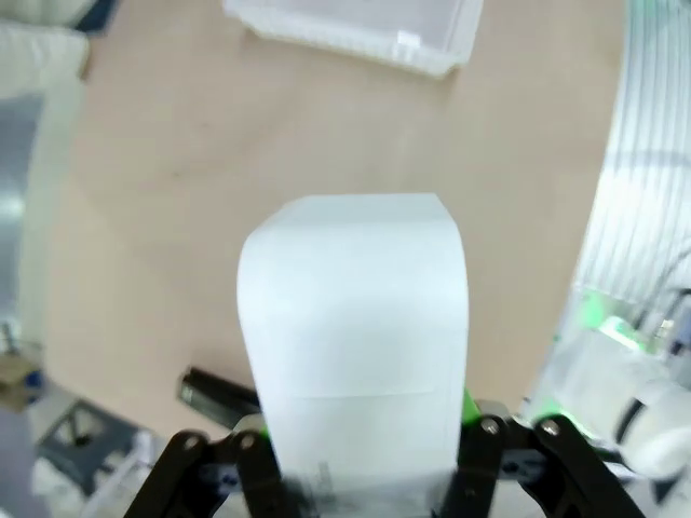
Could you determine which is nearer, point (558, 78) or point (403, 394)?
point (403, 394)

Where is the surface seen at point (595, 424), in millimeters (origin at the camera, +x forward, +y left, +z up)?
(399, -319, -204)

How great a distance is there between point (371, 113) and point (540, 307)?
258 mm

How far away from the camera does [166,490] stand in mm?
79

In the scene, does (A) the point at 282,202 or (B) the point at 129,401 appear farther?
(B) the point at 129,401

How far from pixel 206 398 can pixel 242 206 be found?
0.646 ft

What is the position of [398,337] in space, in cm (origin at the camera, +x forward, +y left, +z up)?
(7.8, -1.1, -1.5)

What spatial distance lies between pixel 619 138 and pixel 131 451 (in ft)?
6.72

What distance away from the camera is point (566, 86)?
1.093 feet

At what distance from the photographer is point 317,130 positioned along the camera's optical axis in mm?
357

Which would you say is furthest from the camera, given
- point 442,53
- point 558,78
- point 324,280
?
point 558,78

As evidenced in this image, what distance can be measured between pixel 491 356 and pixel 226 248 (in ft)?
0.97

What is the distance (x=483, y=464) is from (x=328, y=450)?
38mm

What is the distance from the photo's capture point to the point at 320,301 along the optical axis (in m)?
0.08

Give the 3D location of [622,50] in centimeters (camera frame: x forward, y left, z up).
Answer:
(31.8, -31.7, 24.6)

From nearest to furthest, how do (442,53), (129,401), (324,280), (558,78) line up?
1. (324,280)
2. (442,53)
3. (558,78)
4. (129,401)

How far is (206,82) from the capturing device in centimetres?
35.4

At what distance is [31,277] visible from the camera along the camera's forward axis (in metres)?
0.40

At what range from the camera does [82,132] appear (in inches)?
14.47

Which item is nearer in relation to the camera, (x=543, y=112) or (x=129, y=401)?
(x=543, y=112)

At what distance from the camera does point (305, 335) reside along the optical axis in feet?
0.26

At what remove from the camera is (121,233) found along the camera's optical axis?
0.38m

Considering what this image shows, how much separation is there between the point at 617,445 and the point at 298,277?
0.47m
